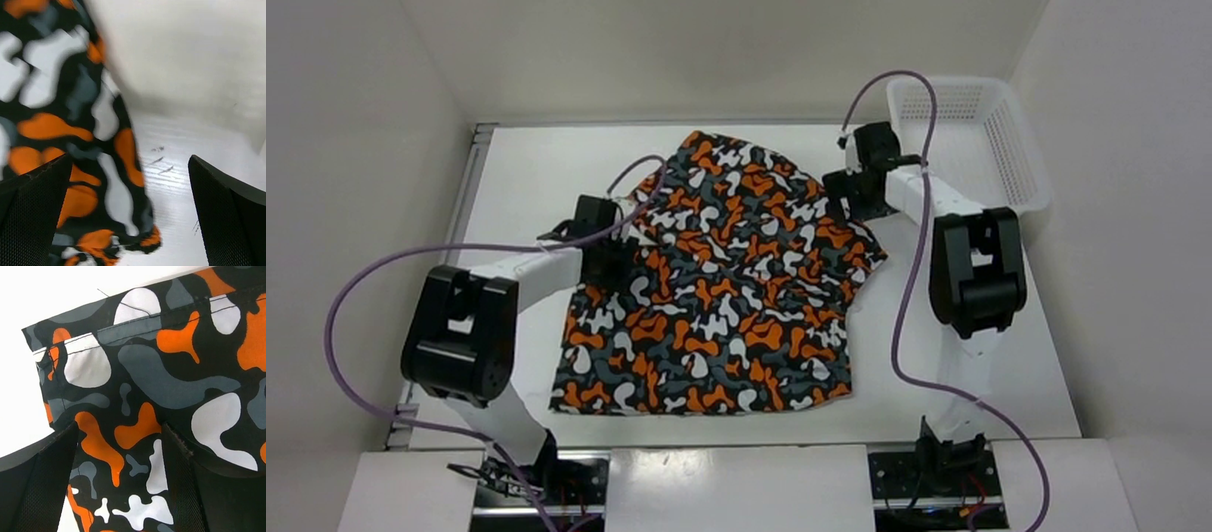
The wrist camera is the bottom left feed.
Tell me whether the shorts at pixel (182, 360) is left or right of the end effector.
Right for the shorts at pixel (182, 360).

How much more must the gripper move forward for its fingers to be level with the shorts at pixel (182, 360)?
Close to 2.4 cm.

